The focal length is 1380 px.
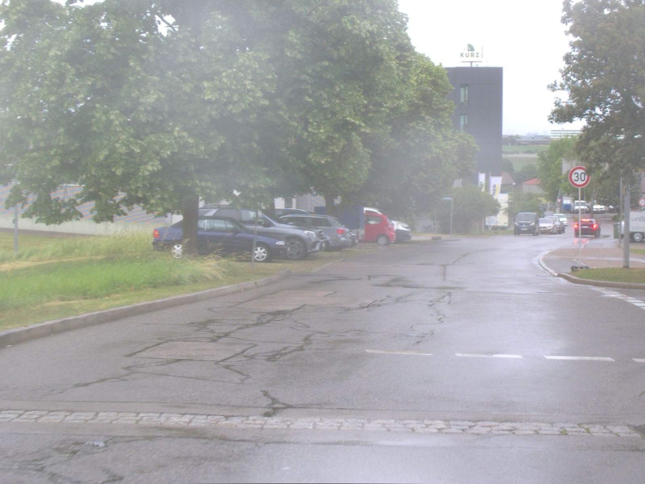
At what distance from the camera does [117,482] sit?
7870 mm

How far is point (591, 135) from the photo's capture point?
1310 inches

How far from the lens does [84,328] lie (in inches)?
649

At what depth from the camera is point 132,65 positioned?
3043 centimetres

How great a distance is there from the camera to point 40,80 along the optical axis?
30038 millimetres

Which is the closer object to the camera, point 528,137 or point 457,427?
point 457,427

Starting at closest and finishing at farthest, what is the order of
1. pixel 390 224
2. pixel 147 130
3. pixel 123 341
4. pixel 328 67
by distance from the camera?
1. pixel 123 341
2. pixel 147 130
3. pixel 328 67
4. pixel 390 224

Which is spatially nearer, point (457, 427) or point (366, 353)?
point (457, 427)

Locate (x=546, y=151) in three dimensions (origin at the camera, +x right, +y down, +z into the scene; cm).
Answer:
(629, -253, 3880)

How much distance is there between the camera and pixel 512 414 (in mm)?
11212

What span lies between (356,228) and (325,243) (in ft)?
27.0

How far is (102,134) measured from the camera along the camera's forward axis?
3010 cm

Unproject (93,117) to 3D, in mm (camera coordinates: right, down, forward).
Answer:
(-4951, -2680, 29716)

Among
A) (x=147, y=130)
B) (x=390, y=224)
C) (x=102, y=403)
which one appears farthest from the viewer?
(x=390, y=224)

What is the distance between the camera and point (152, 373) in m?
12.8

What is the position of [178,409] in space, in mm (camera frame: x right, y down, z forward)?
(-1116, 1290, 10715)

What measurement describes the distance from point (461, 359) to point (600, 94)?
59.9ft

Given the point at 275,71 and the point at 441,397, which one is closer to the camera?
the point at 441,397

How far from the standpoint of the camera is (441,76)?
71274 millimetres

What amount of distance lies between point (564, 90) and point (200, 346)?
19040 mm

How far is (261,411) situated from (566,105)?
96.1ft

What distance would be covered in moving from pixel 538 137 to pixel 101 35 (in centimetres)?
1361

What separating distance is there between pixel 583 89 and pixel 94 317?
56.8 feet
